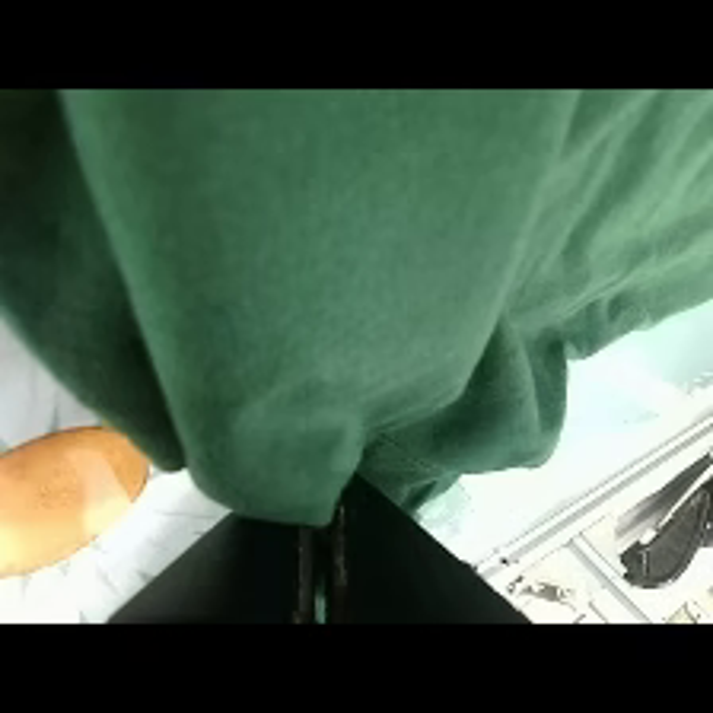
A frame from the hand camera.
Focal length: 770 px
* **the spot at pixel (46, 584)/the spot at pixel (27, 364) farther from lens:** The spot at pixel (46, 584)
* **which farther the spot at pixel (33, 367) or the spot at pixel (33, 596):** The spot at pixel (33, 596)
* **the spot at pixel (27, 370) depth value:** 4.2 inches
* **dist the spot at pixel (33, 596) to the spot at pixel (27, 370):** 2.3 inches
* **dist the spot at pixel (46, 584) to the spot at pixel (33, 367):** 2.3 inches
